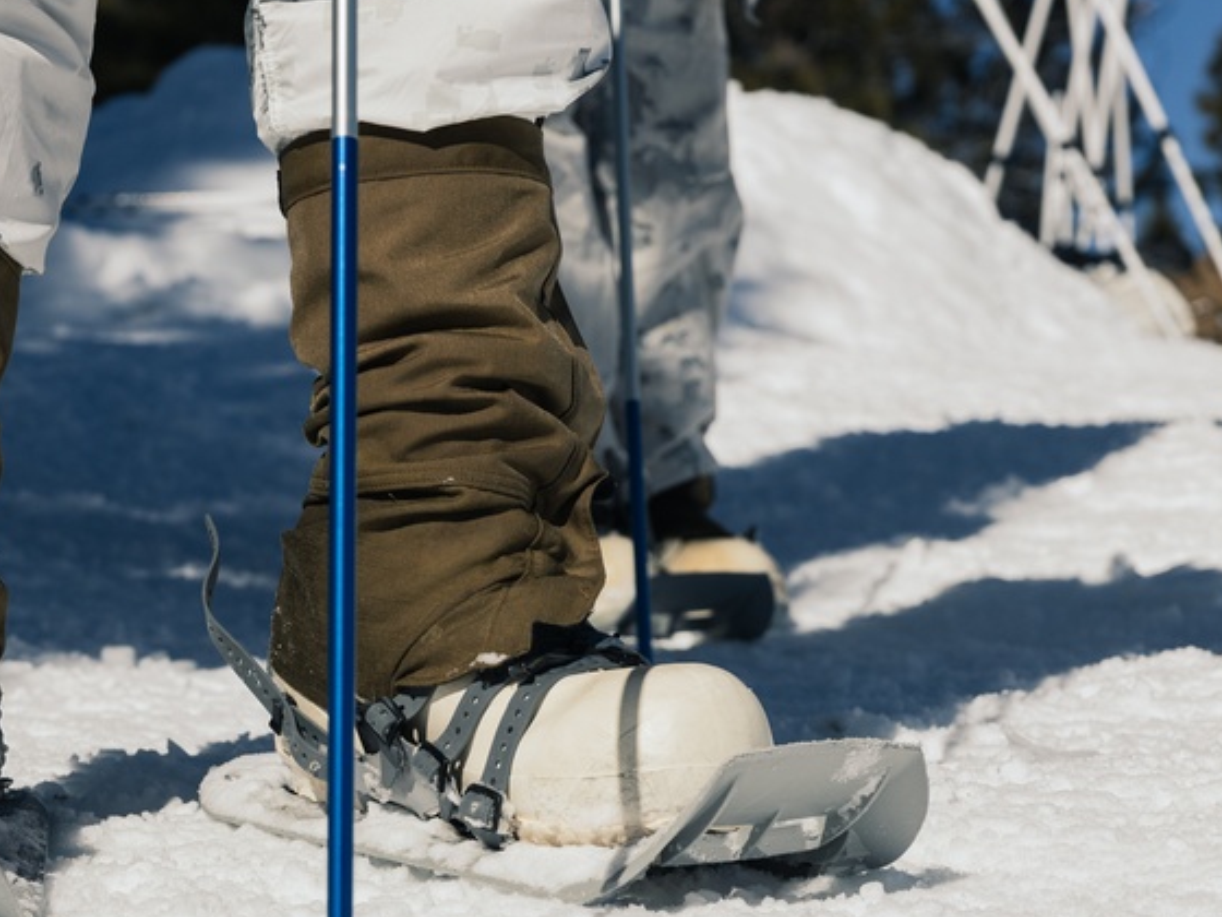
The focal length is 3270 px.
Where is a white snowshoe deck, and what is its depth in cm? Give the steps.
Position in the image: (710, 832)
Endpoints: (212, 813), (919, 813)
Apparent span = 919 - 212 = 707 px
Physical span ≈ 43.3 cm
Depth = focal length * physical span / apparent span = 3270 * 43.3 / 707 = 200.3 cm
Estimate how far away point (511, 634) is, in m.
2.09
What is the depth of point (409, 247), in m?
2.12
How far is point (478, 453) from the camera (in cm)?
210.7
